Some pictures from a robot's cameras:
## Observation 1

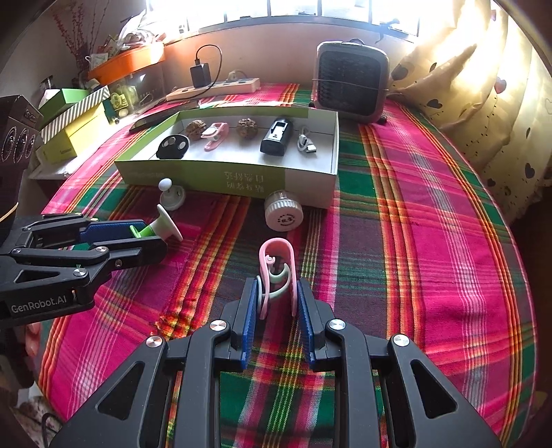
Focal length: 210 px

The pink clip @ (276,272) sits 131mm from the camera.
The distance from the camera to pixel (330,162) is 210mm.
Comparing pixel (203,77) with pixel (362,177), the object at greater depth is pixel (203,77).
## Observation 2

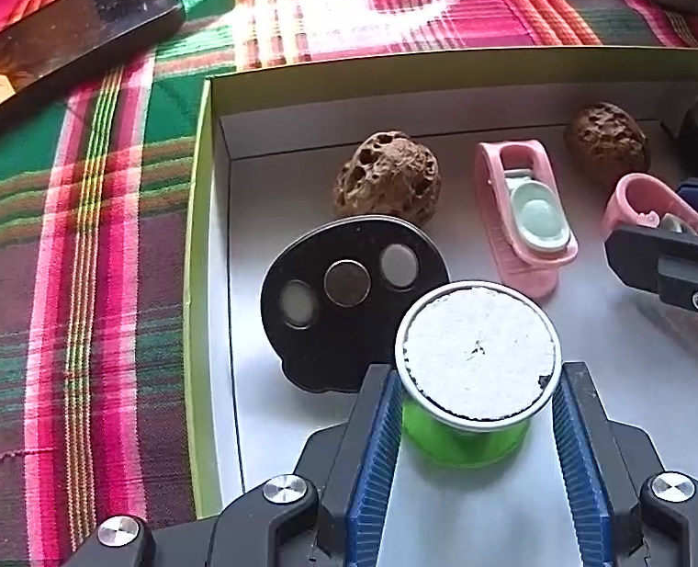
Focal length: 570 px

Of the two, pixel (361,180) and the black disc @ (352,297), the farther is pixel (361,180).
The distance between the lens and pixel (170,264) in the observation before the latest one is 144mm.
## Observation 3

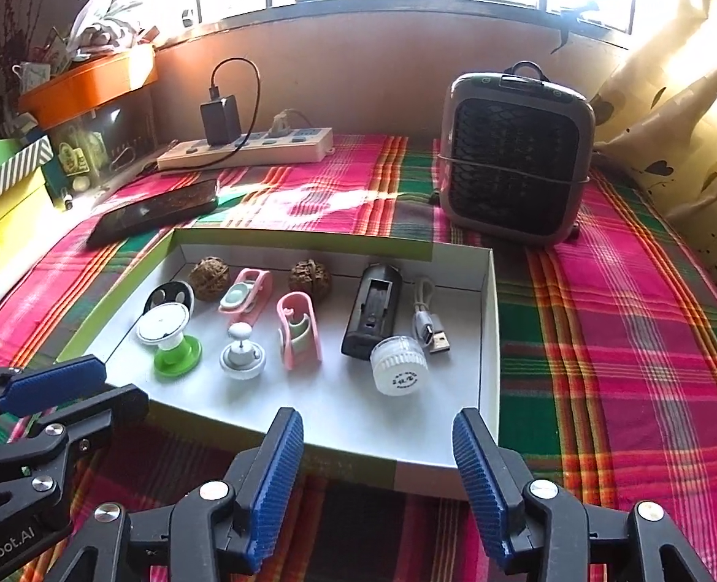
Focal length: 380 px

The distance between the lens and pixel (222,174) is 454mm.
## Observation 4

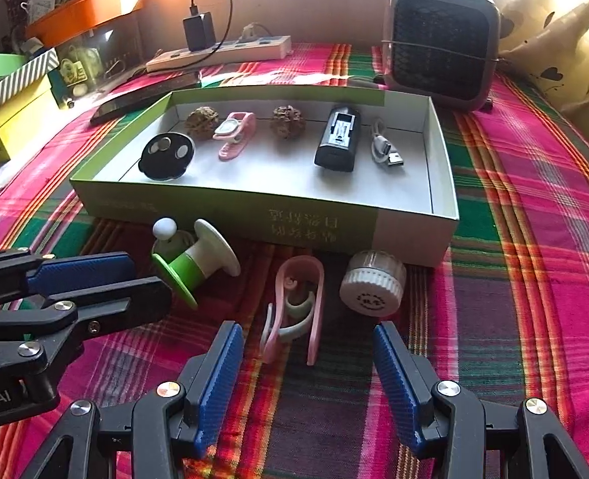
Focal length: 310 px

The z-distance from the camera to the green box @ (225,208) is 153mm.
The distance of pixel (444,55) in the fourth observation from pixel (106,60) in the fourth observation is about 627mm.
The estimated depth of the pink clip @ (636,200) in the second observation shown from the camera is 151mm.
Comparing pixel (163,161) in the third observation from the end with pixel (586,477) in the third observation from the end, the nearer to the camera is pixel (586,477) in the third observation from the end.
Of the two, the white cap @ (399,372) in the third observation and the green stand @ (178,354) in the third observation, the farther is the green stand.
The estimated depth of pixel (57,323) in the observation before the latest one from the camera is 253mm.
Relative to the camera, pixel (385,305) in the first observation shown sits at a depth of 118mm.
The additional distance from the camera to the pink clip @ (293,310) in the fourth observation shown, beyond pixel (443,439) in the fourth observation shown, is 73mm.
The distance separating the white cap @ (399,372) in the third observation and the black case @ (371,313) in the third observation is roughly 43mm.
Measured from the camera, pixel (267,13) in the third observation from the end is 230mm away.
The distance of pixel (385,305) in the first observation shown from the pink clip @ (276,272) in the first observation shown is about 75mm.
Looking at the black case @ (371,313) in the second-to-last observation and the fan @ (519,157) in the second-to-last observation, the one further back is the fan.
